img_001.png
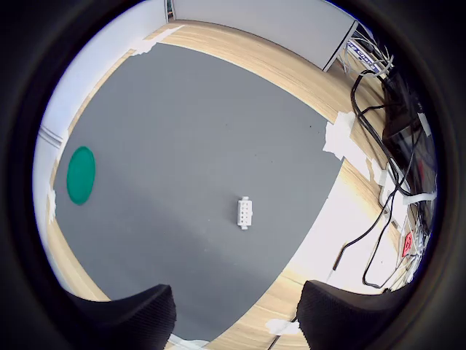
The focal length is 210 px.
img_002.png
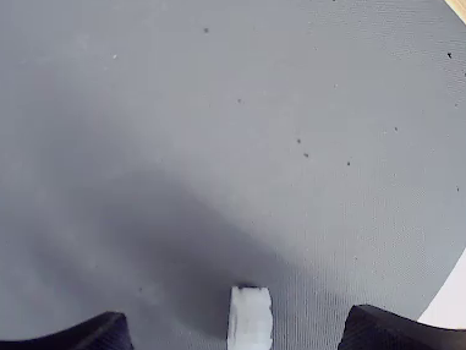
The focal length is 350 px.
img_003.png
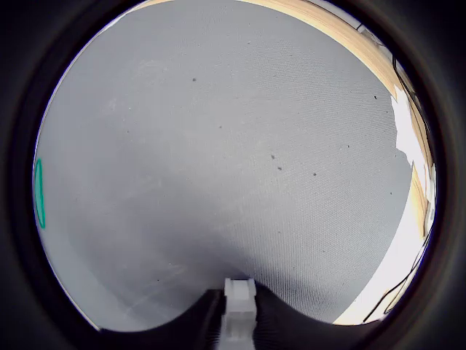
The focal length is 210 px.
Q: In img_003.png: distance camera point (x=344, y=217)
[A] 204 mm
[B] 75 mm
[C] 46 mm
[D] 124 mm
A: B
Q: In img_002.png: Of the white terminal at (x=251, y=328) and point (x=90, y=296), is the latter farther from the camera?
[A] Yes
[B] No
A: A
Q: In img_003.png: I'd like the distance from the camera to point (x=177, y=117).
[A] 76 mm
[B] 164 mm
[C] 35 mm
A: A
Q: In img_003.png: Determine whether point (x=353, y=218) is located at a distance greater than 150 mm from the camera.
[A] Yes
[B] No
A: B
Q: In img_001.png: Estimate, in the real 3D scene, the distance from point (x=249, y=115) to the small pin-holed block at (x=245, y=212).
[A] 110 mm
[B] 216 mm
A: A
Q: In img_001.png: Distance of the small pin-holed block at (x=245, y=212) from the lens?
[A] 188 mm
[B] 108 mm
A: A
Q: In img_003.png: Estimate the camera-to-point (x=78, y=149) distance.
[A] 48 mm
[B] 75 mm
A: B
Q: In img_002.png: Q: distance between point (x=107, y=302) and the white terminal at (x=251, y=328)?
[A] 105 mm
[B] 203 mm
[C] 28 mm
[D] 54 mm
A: D
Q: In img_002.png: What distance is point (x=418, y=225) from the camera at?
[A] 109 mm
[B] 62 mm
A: A
